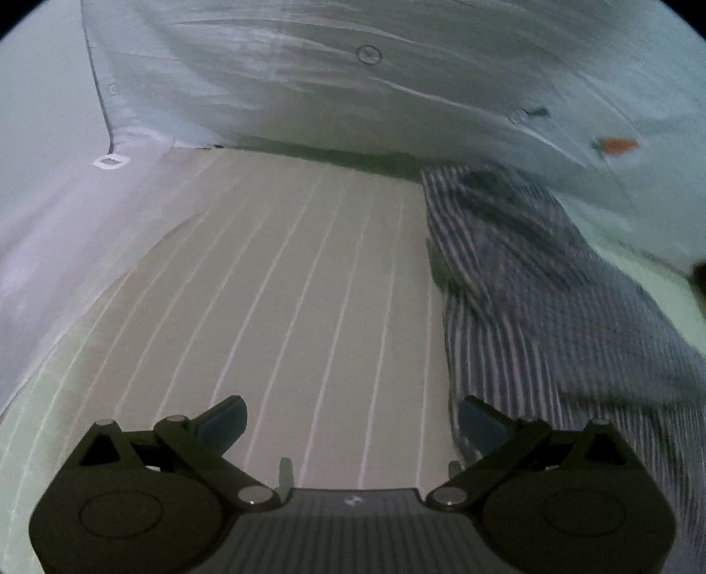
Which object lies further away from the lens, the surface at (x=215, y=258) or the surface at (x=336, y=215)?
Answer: surface at (x=336, y=215)
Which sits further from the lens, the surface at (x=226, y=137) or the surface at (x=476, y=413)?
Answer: surface at (x=226, y=137)
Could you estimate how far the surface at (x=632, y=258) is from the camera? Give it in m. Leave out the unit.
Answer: 0.440
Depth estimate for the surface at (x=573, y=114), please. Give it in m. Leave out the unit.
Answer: 0.295
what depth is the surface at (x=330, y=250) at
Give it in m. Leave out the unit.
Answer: 0.339
